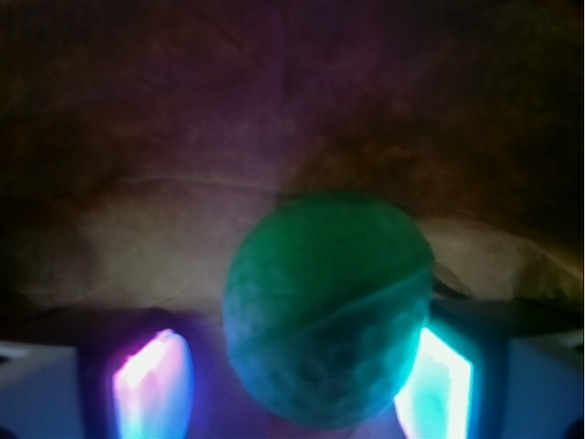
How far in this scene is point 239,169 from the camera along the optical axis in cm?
7.5

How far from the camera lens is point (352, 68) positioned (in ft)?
0.229

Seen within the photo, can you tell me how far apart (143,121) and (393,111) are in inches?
2.43

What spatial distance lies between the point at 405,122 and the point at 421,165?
1.1 centimetres

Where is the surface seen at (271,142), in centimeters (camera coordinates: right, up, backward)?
(-0.2, 2.0, -7.4)

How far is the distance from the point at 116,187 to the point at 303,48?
0.057m

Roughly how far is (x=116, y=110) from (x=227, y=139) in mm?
29

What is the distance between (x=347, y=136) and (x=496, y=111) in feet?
0.128

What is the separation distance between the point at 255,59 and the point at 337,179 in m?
0.035

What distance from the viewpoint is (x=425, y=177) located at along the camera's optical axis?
7.5 centimetres

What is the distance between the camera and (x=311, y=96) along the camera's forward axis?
71 millimetres

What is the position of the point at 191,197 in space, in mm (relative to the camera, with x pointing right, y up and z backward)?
(-22, 7, -76)

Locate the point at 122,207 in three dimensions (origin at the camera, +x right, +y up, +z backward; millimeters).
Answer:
(-39, 4, -76)

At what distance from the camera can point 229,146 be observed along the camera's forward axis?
0.074 metres

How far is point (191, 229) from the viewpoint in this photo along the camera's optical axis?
7.7cm

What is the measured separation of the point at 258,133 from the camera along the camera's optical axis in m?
0.073

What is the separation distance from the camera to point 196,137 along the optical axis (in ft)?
0.244

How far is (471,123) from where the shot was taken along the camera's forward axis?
72mm
